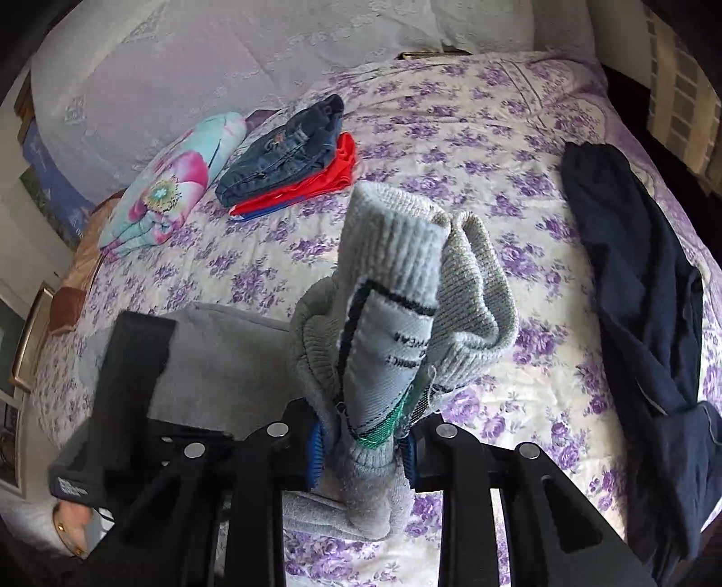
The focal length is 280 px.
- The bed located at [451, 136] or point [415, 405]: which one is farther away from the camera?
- Probably the bed located at [451, 136].
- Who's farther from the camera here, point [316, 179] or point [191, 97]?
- I'd go with point [191, 97].
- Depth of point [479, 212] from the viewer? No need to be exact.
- Point [479, 212] sits about 0.30 m away.
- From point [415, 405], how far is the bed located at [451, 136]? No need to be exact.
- Best guess: 0.48 m.
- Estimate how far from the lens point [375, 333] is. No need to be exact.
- The camera is 0.07 m from point [375, 333].
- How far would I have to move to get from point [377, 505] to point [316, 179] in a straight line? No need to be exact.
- About 0.42 m.
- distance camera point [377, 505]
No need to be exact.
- Approximately 0.10 m.
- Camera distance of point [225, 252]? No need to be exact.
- Looks like 0.39 m.
